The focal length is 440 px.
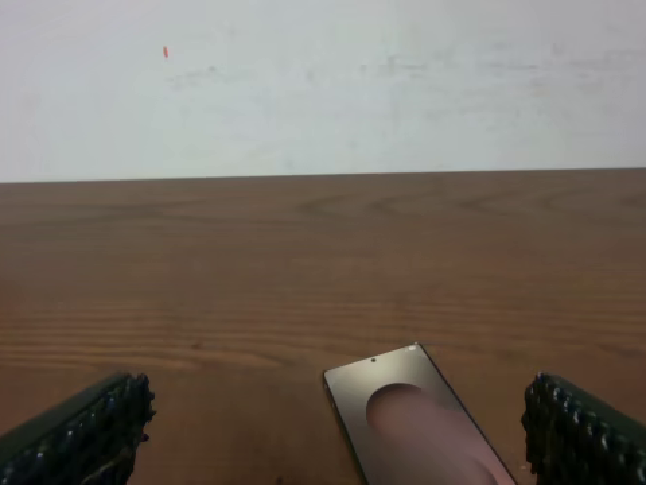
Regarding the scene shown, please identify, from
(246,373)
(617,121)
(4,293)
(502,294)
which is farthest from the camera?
(617,121)

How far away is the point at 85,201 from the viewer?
0.566 meters

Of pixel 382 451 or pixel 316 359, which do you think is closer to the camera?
pixel 382 451

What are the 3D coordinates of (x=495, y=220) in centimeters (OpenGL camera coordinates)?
(19.6, 2.5, -48.8)

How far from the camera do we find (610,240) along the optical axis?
0.443 metres

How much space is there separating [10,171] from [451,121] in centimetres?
60.9

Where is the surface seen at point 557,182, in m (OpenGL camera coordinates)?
(0.312, 0.080, -0.567)

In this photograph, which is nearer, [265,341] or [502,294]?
[265,341]

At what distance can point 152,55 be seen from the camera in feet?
1.750

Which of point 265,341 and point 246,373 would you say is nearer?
point 246,373

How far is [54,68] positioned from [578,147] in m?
0.692

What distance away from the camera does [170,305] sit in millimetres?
382

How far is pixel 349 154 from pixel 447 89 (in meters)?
0.151

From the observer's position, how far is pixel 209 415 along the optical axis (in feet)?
0.934

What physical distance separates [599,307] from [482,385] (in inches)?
5.64

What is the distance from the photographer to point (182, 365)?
32.2cm

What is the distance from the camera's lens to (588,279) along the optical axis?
0.389m

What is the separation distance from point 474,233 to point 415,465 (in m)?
0.282

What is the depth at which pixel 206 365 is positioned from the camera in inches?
12.68

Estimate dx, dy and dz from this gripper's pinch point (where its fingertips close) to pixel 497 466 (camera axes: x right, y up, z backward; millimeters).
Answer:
(93, -89, -140)

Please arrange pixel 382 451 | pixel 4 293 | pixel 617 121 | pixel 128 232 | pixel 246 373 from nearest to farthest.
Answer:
pixel 382 451, pixel 246 373, pixel 4 293, pixel 128 232, pixel 617 121

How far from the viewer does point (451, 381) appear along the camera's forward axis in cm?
29.9

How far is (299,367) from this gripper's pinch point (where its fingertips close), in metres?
0.229

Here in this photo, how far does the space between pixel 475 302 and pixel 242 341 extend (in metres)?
0.196

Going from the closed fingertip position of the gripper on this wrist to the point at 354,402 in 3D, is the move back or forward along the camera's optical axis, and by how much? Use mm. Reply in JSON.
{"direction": "forward", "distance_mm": 183}

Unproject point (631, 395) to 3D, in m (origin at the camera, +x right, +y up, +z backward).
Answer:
(0.206, -0.102, -0.281)

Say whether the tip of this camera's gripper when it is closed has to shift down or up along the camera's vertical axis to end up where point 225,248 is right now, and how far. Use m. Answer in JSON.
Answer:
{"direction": "up", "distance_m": 0.027}
